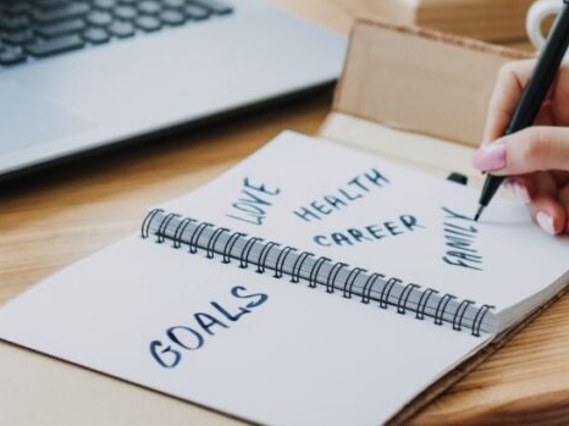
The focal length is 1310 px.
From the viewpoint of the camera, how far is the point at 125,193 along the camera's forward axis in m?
0.74

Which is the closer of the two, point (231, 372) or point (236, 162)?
point (231, 372)

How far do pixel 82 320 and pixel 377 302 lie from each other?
0.13m

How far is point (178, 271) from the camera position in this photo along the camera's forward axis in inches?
25.1

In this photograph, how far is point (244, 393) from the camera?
548 mm

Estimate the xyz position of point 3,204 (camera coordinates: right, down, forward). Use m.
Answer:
(-0.15, -0.01, 0.73)

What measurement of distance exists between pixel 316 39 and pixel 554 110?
0.64 feet

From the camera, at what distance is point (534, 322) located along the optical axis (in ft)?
2.00

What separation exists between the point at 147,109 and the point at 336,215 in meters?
0.16

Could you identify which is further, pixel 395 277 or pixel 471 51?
pixel 471 51

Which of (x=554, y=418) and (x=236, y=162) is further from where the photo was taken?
(x=236, y=162)

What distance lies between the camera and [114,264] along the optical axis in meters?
0.65

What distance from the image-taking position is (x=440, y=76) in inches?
30.4

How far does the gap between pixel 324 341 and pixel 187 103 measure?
10.0 inches

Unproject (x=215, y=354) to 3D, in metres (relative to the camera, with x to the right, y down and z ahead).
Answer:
(-0.03, 0.06, 0.57)

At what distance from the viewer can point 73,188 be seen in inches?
29.3

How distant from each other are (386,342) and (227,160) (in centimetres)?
22

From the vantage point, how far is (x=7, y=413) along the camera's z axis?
55cm

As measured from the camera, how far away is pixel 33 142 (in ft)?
2.45

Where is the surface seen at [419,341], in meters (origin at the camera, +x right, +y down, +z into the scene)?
(0.06, 0.06, 0.58)
